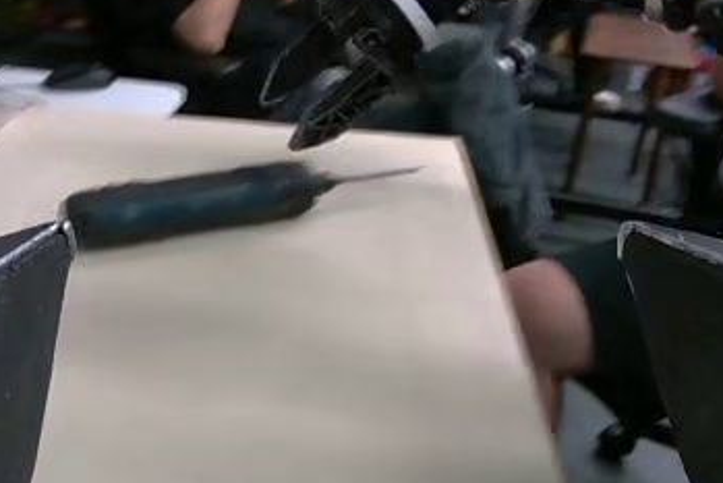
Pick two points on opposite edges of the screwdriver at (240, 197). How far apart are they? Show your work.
Physical span ≈ 3.7 cm
Opposite edges: (236, 169), (245, 224)
Span in pixels = √((245 - 236)² + (224 - 169)²) = 56 px
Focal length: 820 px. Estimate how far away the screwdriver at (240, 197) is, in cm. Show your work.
Distance from the camera = focal length · physical span / span in pixels = 820 · 3.7 / 56 = 54.2 cm
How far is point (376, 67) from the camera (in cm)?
54.1
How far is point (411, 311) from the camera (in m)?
0.469
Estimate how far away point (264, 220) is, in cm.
55.4
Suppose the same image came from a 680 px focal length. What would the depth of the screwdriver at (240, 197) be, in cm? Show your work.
Distance from the camera = focal length · physical span / span in pixels = 680 · 3.7 / 56 = 44.9 cm
